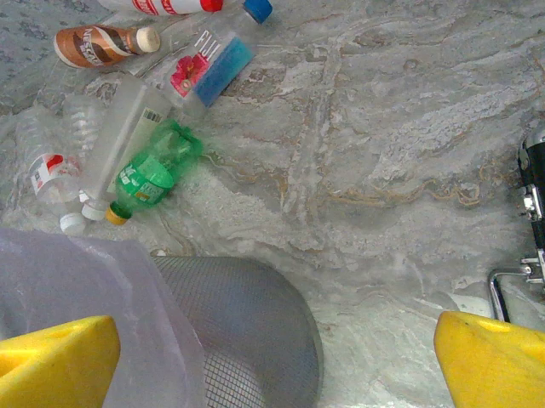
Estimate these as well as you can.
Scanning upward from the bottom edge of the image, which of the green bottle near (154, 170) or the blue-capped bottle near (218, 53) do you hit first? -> the green bottle
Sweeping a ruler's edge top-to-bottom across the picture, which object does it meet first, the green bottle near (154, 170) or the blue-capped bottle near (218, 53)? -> the blue-capped bottle
